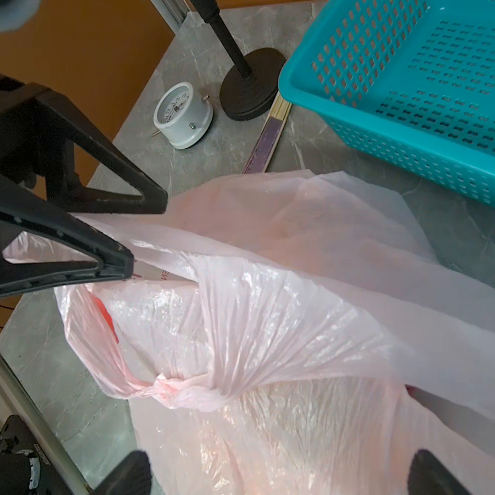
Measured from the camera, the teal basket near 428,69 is 38.4 cm away.
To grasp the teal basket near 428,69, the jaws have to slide right.
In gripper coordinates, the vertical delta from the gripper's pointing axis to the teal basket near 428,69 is 11.0 cm up.
